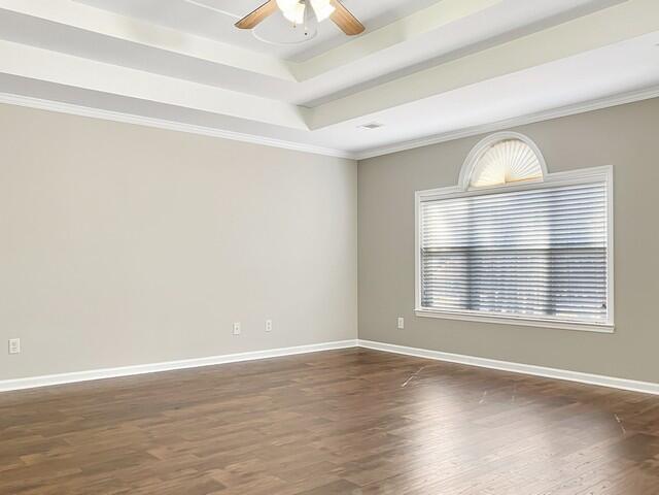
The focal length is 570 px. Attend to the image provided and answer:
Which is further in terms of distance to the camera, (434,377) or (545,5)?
(434,377)

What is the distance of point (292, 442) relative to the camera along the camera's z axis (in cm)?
342

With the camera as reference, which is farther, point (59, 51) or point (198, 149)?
point (198, 149)

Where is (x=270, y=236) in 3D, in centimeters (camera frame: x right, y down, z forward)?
(-69, -13, 667)

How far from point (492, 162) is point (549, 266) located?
1283 millimetres

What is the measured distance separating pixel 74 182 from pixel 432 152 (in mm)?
3810

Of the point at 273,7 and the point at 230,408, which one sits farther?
the point at 230,408

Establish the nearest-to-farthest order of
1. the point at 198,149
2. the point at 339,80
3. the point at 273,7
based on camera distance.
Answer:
the point at 273,7
the point at 339,80
the point at 198,149

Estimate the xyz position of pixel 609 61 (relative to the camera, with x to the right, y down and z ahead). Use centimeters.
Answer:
(199, -132, 409)

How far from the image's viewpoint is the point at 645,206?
15.9ft

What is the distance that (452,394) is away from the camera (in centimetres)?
470

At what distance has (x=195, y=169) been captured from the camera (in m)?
6.07

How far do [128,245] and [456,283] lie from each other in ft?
11.5

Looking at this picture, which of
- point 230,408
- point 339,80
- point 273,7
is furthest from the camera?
point 339,80

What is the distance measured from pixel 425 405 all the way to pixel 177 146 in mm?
3592

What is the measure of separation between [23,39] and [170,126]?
1761 mm

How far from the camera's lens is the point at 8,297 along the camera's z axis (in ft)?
16.2

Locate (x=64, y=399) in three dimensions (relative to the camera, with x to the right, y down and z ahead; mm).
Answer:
(-2085, 1194, 4520)

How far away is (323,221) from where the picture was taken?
23.7 feet

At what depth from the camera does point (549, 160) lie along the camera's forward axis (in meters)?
5.50

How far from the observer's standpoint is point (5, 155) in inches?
195

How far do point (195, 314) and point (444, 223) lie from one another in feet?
9.65

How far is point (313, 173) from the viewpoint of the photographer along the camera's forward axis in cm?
712
